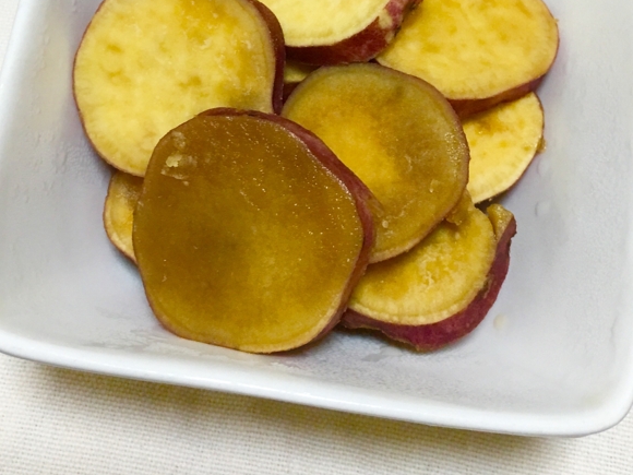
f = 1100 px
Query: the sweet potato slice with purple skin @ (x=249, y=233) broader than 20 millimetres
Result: Yes
